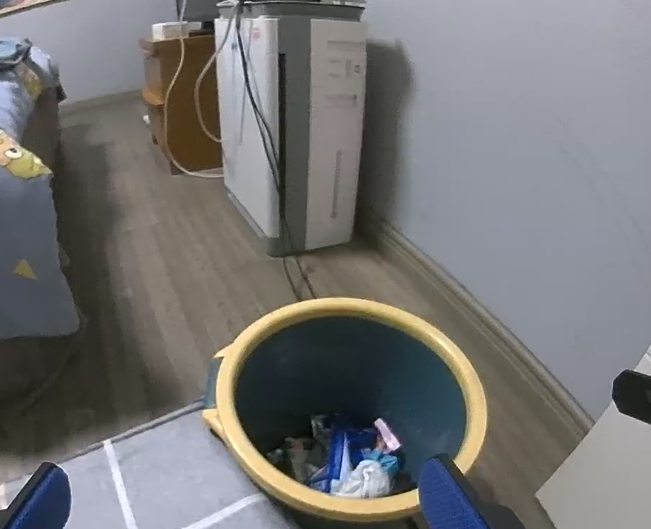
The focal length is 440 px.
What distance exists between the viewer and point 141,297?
887mm

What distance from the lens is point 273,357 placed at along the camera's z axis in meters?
0.47

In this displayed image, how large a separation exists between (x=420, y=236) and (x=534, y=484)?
0.58 metres

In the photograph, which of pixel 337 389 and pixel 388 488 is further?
pixel 337 389

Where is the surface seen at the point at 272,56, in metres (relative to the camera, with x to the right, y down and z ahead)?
(-0.088, -0.420, 0.799)

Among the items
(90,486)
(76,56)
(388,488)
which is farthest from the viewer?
(76,56)

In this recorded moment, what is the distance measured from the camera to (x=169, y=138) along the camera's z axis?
4.610 ft

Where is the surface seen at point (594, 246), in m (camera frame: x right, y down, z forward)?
(0.421, -0.046, 0.588)

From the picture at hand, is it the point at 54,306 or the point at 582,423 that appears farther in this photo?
the point at 582,423

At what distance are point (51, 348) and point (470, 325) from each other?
0.81 m

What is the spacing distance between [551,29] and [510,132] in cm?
20.7

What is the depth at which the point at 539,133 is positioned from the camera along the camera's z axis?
2.086 ft

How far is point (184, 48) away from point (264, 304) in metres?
0.94

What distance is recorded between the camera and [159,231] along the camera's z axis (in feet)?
3.72

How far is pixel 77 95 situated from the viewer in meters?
2.53

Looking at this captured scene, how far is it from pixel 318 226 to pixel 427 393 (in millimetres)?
649

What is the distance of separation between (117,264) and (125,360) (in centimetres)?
34.9

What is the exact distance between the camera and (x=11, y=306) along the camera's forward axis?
0.49 meters

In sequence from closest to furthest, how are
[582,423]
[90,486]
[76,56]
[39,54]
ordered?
[90,486], [582,423], [39,54], [76,56]

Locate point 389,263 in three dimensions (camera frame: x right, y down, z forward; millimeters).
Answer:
(159, -4, 1079)

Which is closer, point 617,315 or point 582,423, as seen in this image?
point 617,315

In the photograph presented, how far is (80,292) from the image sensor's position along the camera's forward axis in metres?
0.89

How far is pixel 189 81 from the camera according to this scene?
1.33 meters
